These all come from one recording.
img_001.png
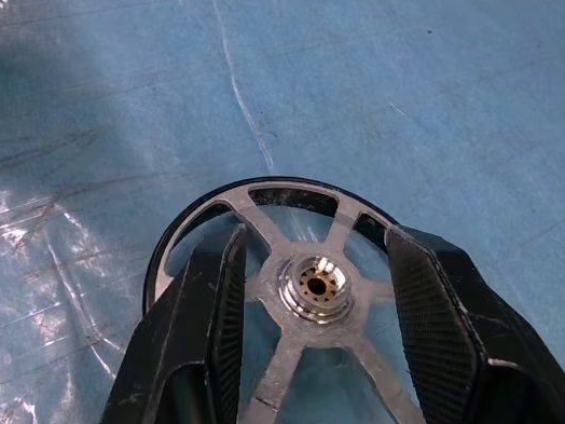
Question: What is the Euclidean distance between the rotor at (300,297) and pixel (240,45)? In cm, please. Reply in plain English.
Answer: Roughly 11.1 centimetres in a straight line.

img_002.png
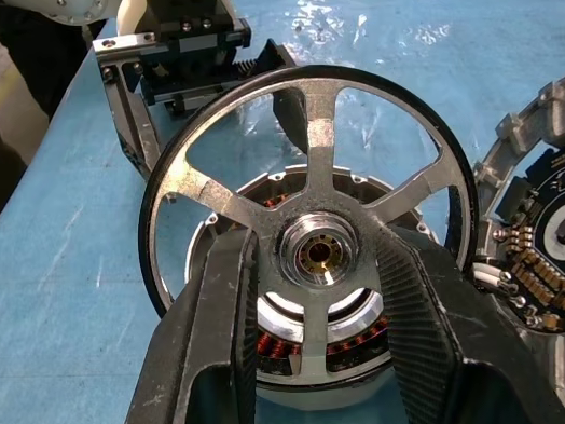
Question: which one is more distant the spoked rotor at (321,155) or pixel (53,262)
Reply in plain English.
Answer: I think pixel (53,262).

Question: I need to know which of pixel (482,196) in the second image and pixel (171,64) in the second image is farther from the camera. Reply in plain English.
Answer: That's pixel (171,64) in the second image.

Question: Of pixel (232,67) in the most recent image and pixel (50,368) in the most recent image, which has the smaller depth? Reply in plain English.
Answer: Going with pixel (50,368) in the most recent image.

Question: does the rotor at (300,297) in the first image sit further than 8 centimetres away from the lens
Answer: yes

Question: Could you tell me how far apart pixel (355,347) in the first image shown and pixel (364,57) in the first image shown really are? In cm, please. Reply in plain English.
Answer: Best guess: 13.5 centimetres.

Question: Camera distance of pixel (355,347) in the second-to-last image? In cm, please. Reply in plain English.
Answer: About 10.7 centimetres.

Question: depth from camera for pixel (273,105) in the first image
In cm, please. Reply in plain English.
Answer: Close to 16.5 centimetres.

